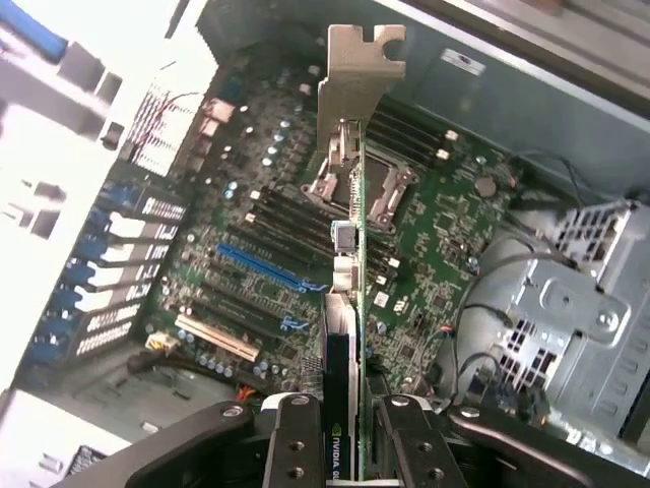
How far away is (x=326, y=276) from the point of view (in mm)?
397

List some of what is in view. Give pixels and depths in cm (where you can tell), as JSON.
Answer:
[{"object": "processor socket", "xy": [391, 193], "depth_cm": 39.5}, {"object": "motherboard", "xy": [254, 254], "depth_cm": 39.8}, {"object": "gpu", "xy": [349, 305]}]

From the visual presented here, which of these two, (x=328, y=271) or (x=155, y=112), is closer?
(x=155, y=112)

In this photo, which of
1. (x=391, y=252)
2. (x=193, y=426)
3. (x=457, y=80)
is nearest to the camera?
(x=193, y=426)

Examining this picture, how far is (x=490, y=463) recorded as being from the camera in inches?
3.64

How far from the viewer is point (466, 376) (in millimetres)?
382

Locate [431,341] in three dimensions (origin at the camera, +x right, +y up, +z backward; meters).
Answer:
(0.107, -0.092, -0.398)

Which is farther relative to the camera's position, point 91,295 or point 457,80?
point 457,80

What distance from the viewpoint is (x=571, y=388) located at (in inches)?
12.47

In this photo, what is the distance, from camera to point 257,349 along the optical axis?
397mm

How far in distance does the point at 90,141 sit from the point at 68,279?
20.3 cm

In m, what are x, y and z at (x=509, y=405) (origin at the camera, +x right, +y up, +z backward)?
(0.145, -0.122, -0.310)

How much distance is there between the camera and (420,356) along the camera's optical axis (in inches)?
15.26

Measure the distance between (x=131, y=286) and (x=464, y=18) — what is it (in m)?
0.33

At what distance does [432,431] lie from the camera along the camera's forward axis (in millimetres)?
89

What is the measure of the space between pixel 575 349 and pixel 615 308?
4.6 cm

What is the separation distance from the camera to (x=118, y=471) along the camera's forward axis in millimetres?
74

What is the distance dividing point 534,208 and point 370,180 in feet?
0.57
